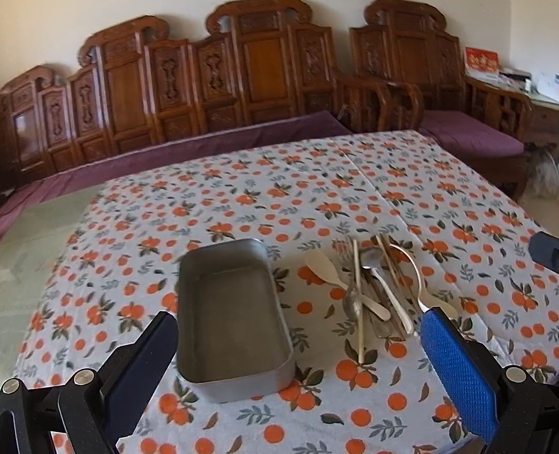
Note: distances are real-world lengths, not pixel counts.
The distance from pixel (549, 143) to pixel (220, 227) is 182.9 cm.
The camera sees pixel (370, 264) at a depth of 40.8 cm.
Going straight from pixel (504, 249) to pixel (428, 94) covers 133.7 cm.
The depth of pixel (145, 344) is 9.0 cm.
